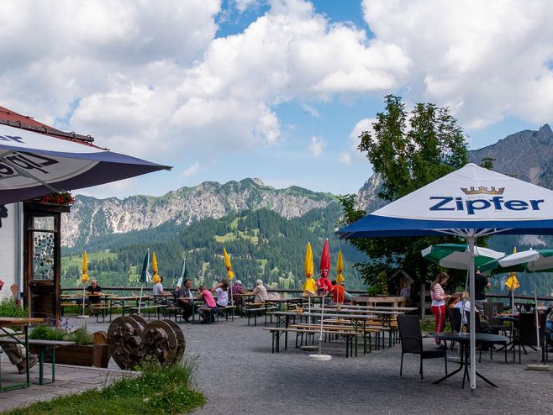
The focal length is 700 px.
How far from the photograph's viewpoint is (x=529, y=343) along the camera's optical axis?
11167 millimetres

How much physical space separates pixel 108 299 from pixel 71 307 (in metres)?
1.87

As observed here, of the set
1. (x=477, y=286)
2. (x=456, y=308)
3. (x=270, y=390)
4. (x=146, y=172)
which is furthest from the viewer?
(x=477, y=286)

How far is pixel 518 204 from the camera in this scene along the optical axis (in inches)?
320

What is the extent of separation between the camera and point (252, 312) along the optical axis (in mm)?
20499

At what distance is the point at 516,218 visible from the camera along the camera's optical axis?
7737mm

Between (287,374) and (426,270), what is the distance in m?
13.3

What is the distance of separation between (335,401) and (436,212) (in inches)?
97.8

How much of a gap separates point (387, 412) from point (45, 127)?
1308 centimetres

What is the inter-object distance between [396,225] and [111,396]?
12.1ft

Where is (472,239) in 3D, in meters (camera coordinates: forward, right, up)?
(8.63, 2.44, -0.39)

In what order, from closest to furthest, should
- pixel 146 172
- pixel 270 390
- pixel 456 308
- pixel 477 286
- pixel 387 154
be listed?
pixel 146 172
pixel 270 390
pixel 456 308
pixel 477 286
pixel 387 154

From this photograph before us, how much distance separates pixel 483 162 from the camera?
25194 millimetres

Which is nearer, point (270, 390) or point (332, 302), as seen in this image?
point (270, 390)

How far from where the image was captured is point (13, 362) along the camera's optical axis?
7994mm

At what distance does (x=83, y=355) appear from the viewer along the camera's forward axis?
919cm

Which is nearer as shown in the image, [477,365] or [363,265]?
[477,365]

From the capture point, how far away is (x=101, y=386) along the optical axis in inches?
296

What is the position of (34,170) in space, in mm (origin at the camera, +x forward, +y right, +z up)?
(7752, -2686, 411)

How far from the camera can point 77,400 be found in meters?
6.89

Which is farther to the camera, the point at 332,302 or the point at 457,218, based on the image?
the point at 332,302

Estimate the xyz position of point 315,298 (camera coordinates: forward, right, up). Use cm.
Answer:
(2023, 114, -267)

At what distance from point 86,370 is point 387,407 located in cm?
379
